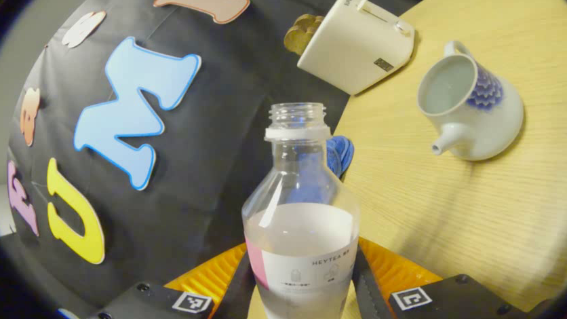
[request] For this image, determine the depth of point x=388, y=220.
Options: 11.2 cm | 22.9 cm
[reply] 22.9 cm
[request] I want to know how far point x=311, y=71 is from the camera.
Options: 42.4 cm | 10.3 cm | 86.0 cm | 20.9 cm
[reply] 42.4 cm
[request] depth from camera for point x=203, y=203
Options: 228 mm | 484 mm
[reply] 484 mm
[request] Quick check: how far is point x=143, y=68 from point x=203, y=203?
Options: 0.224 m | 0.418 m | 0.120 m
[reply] 0.418 m
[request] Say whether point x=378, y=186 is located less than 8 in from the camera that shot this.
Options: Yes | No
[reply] No
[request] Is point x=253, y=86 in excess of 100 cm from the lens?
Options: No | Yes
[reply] No
